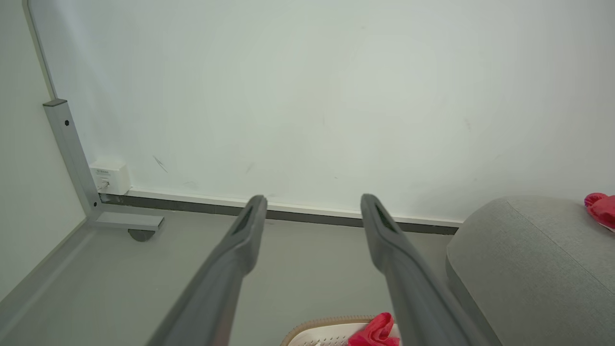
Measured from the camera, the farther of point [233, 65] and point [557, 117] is point [557, 117].
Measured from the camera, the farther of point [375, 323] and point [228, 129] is point [228, 129].
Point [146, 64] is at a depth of 57.5 centimeters.
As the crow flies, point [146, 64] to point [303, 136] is 44.2 centimeters.
